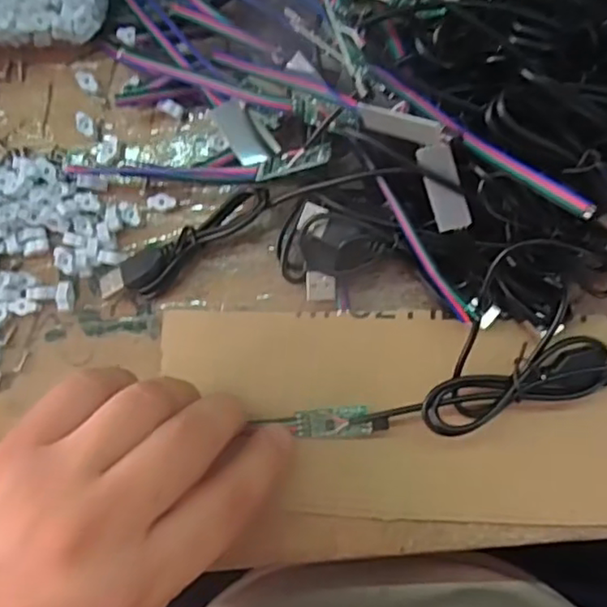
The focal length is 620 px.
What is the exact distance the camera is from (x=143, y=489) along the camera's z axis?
21.4 cm

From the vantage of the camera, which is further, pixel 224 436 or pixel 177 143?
pixel 177 143

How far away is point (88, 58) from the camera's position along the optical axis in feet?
1.01

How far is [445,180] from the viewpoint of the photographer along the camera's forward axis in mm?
230

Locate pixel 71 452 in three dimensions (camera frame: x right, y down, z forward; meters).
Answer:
(-0.077, 0.049, 0.218)

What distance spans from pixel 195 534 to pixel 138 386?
0.06 metres

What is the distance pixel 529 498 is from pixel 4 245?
0.857ft

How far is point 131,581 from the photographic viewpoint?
0.676 feet

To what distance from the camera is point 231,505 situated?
9.04 inches

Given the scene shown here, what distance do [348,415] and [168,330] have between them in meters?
0.09

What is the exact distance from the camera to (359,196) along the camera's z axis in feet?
0.91

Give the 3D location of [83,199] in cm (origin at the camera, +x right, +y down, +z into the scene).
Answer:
(-10.3, -5.0, 29.7)

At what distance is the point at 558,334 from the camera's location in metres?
0.25

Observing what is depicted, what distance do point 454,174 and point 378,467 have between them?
126 millimetres

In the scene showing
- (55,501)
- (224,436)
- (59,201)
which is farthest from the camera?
(59,201)

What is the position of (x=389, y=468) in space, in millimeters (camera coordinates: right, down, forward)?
(37, 69, 266)

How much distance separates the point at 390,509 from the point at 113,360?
0.14 m

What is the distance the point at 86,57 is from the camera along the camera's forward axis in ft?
1.01

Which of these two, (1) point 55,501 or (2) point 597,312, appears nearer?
(1) point 55,501

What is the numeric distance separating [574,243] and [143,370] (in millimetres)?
192

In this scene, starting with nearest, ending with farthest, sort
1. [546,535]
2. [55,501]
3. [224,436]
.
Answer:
[55,501] → [224,436] → [546,535]

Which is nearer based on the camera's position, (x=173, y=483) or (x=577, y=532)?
(x=173, y=483)

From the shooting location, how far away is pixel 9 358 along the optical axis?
0.988 feet
